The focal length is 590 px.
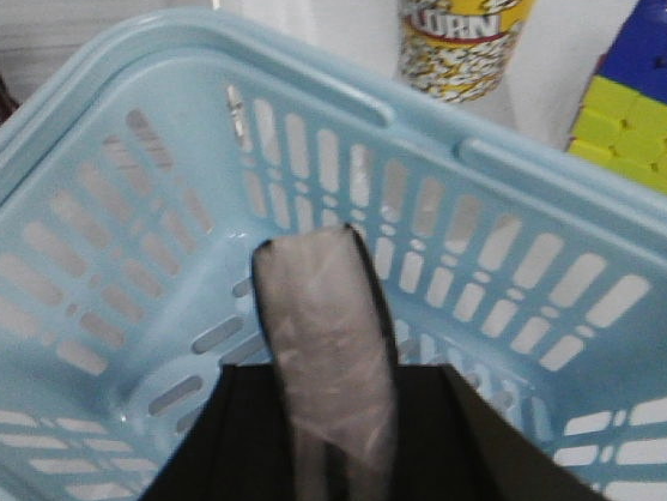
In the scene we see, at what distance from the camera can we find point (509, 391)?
0.38 m

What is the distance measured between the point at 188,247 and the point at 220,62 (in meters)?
0.15

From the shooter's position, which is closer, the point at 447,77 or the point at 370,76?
the point at 370,76

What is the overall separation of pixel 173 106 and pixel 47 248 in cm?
9.5

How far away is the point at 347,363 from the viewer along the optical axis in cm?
9.6

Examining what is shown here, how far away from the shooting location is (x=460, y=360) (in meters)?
0.39

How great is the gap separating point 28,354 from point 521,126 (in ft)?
1.24

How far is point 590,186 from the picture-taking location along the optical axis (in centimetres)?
23.4

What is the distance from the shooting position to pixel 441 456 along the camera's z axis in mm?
88

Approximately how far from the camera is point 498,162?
244mm

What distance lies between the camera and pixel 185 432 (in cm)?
37.2

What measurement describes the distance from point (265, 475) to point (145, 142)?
27.4cm

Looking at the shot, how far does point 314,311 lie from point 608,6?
0.53 meters

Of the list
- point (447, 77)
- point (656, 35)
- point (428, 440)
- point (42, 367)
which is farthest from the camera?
point (447, 77)

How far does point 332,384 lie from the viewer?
0.310 ft

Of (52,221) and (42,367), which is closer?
(52,221)

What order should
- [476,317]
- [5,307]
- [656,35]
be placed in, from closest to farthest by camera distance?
[5,307] → [476,317] → [656,35]

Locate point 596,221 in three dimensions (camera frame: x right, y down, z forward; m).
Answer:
(0.106, -0.012, 0.241)

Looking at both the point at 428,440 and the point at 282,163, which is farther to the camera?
the point at 282,163

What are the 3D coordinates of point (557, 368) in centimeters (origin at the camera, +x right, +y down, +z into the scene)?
(13.2, 7.0, 35.3)

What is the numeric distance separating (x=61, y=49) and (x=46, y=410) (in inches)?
13.69

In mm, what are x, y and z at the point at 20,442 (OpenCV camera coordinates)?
(-128, 79, 242)

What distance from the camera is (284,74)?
0.28m
